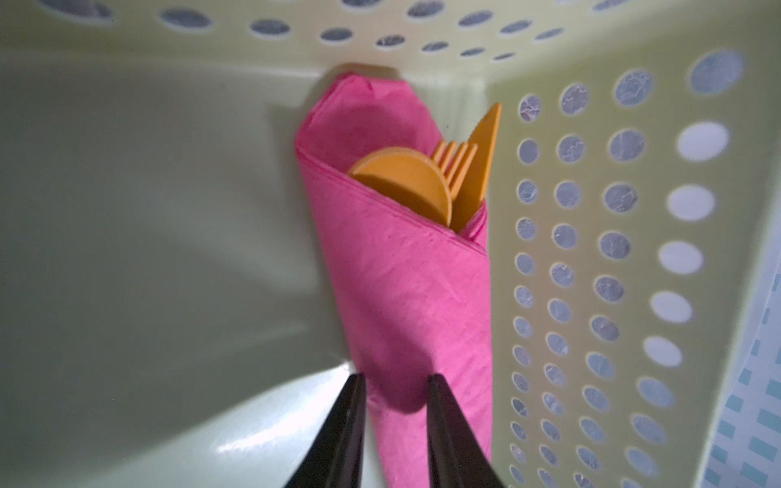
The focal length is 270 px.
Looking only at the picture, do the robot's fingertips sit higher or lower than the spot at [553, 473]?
higher
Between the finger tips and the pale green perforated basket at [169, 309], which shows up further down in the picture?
the finger tips
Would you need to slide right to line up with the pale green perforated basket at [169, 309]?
no
